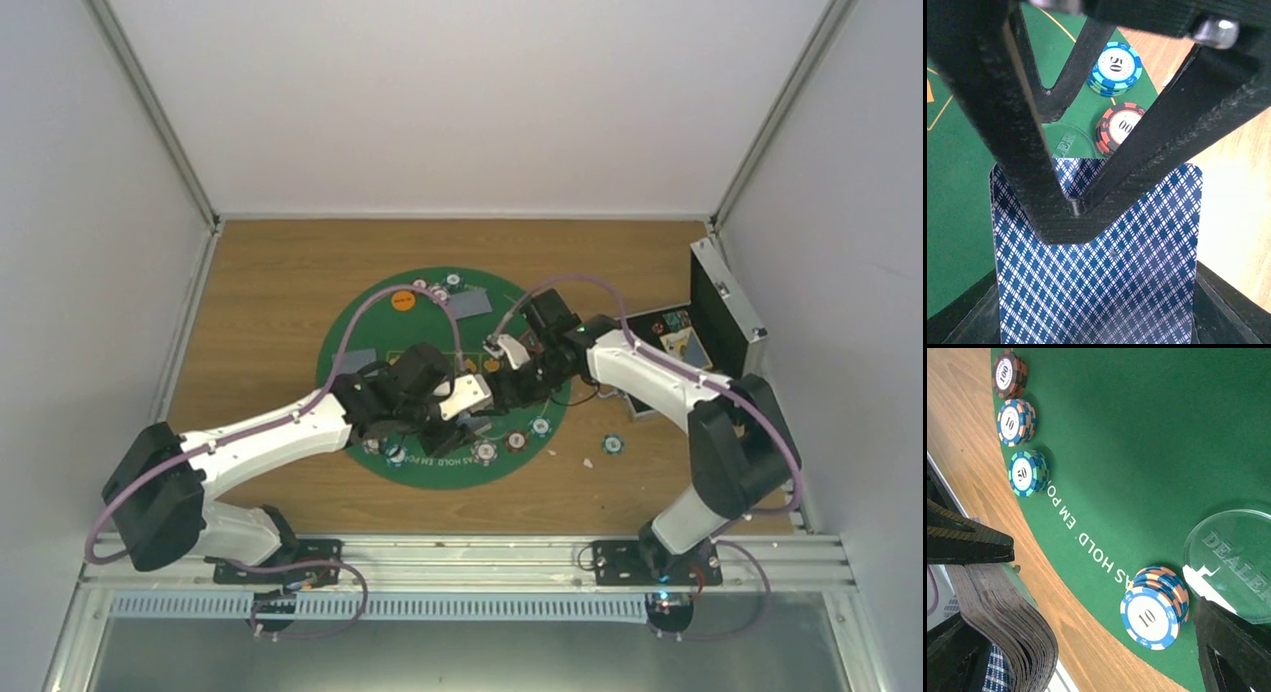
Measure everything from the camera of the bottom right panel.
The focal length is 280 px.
1. Guess how far the mat at <1162, 434> is from the lens.
(A) 78.7 cm (B) 37.1 cm (C) 17.5 cm
C
2. distance camera the dealer button at <1246, 565>
(A) 14.9 cm (B) 21.5 cm
A
3. What depth would a depth sensor at the camera report for point <1071, 664>?
(A) 25.9 cm (B) 14.8 cm
A
4. Of point <1151, 650> and point <1056, 464>, which has the smaller depth?
(A) point <1056, 464> (B) point <1151, 650>
B
5. Which is closest to the camera between point <940, 574> and point <1115, 392>?
(A) point <940, 574> (B) point <1115, 392>
B
6. Checking: how far is point <999, 396> from my camera right now?
(A) 79.5 cm (B) 45.1 cm (C) 140.4 cm (D) 25.5 cm
D
7. Has point <1049, 608> got more than 60 cm of space between it and the camera?
(A) No (B) Yes
A
